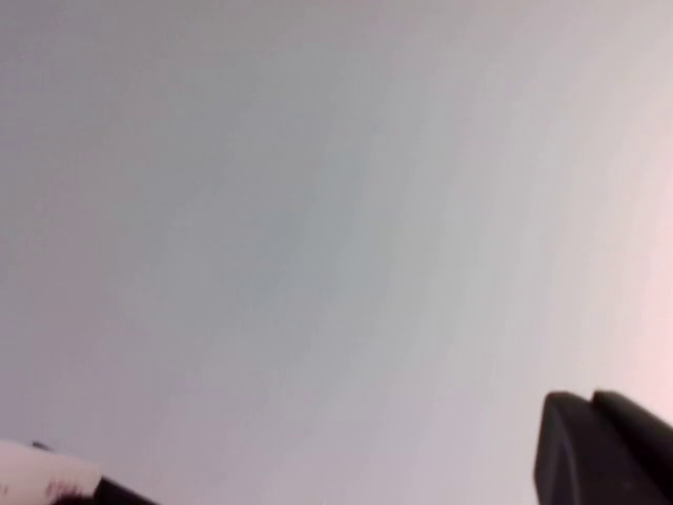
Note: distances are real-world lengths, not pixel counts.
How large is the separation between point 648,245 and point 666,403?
0.13 meters

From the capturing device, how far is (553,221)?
505mm

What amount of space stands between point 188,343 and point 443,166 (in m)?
0.24

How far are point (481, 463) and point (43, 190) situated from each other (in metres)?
0.40

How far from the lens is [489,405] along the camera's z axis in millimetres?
507

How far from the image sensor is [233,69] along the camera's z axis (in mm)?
480

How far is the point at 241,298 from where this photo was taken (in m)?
0.49

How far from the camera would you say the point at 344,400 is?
19.62 inches

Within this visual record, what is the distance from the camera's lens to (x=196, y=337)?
48.9 cm

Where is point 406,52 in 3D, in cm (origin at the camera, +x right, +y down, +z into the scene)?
(6.0, -16.0, 48.8)

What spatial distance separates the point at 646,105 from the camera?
504 mm

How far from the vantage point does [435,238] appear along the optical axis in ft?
1.64

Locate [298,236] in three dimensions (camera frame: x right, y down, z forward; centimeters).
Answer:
(-2.3, -1.9, 49.1)

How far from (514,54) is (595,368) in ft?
0.84
